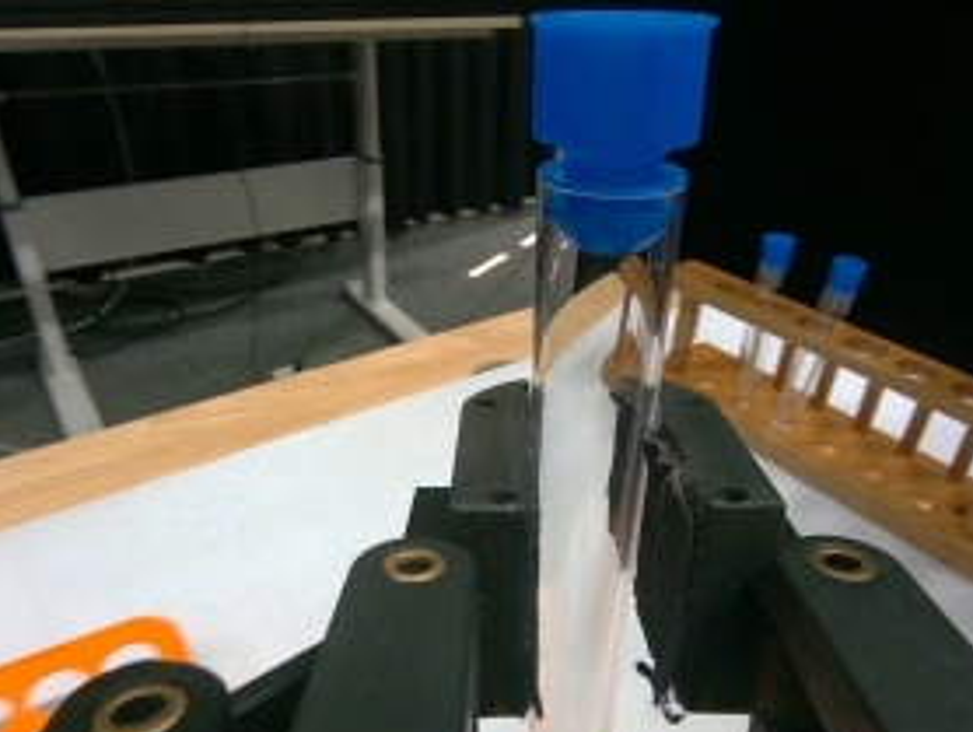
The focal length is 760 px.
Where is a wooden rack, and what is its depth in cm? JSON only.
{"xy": [950, 513], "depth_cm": 40.8}
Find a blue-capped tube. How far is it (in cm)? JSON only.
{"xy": [617, 61], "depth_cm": 6.1}
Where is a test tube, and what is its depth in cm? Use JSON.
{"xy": [848, 267], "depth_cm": 40.1}
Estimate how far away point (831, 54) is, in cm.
105.0
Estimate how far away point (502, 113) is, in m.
2.532
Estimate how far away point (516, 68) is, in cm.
247.5
